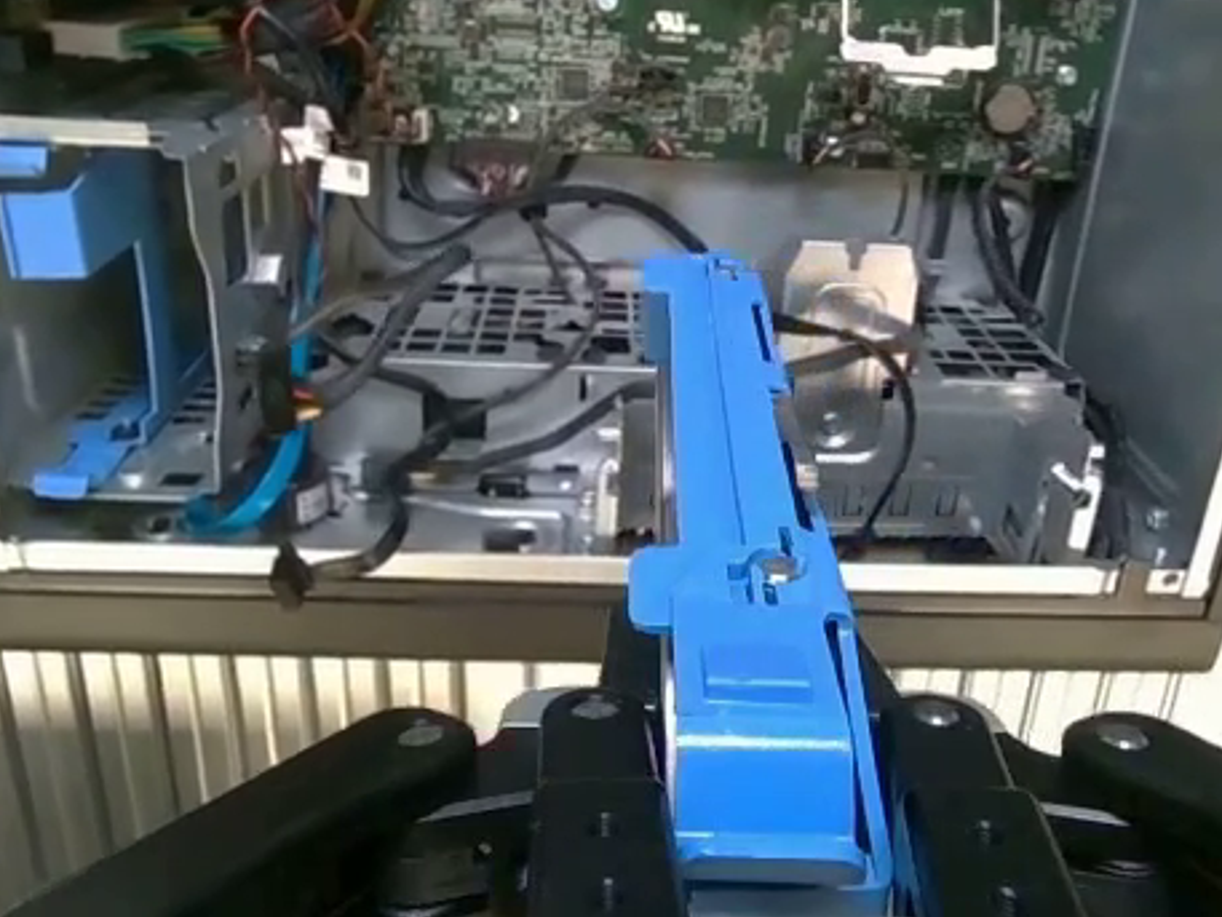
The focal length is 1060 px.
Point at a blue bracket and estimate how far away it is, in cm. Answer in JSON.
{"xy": [771, 757], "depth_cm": 10.4}
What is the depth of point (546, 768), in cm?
9.9
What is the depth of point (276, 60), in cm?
37.8
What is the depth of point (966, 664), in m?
0.366
